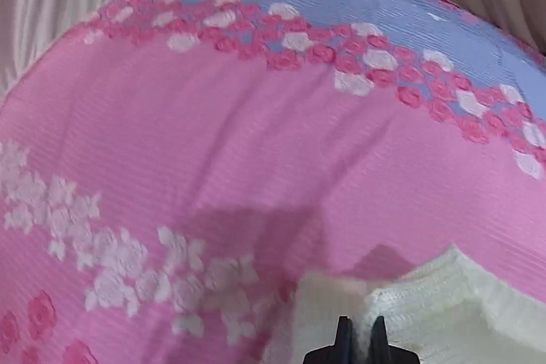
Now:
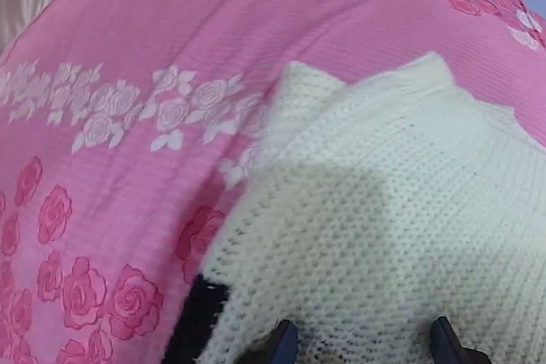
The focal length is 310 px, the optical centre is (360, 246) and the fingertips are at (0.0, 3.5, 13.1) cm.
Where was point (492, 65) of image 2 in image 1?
[496, 214]
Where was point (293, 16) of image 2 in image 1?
[302, 166]
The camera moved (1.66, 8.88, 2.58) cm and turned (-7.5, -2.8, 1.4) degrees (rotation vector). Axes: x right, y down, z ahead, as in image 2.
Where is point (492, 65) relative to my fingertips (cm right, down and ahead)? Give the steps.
Same point in image 1: (496, 214)
Lens distortion: too large to triangulate
Depth ~ 20.5 cm
Right of the camera ~ 10.8 cm
Down from the camera ~ -14.8 cm
From the fingertips = (right, down, depth) - fingertips = (10.8, -14.8, 20.5) - (0.0, 3.5, 13.1) = (10.8, -18.3, 7.4) cm
Between the fingers? no
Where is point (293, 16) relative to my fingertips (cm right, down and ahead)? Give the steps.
Same point in image 1: (302, 166)
Lens distortion: too large to triangulate
Depth ~ 18.1 cm
Right of the camera ~ -5.1 cm
Down from the camera ~ -17.3 cm
From the fingertips = (right, down, depth) - fingertips = (-5.1, -17.3, 18.1) - (0.0, 3.5, 13.1) = (-5.1, -20.8, 5.0) cm
Between the fingers? no
